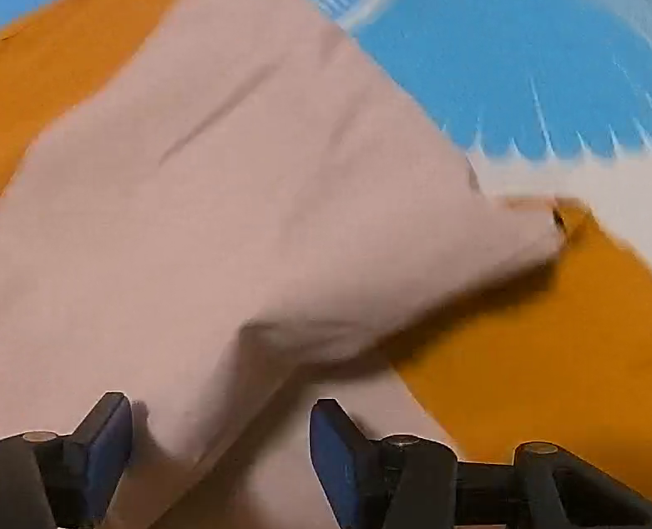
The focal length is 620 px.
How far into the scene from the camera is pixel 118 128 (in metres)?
0.201

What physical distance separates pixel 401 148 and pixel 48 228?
0.393 feet

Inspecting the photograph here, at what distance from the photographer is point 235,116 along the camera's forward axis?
7.43 inches

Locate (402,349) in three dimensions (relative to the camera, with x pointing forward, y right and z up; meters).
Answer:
(0.186, 0.023, -0.025)

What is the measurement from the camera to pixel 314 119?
179mm

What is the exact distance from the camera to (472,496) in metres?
0.090

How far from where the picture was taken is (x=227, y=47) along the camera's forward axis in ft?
0.668

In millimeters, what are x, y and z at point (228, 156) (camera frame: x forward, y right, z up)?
(183, -29, 32)

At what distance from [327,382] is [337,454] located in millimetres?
76

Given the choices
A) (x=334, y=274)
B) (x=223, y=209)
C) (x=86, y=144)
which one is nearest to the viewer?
(x=334, y=274)

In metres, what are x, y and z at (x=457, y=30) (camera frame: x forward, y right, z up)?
(0.275, 0.064, 0.108)

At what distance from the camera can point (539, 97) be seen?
0.246 meters

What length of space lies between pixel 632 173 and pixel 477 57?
0.286ft

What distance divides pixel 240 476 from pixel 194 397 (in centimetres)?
3.7

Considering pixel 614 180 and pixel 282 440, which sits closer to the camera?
pixel 282 440

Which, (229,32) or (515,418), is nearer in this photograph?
(515,418)

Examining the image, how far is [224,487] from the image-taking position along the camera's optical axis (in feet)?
0.562

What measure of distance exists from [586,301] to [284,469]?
10.3 centimetres

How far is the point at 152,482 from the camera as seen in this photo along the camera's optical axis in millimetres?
150

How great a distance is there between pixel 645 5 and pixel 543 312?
0.192 m

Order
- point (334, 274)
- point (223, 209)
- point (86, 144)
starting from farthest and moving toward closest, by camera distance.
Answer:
point (86, 144), point (223, 209), point (334, 274)

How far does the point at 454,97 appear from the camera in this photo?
0.832 feet
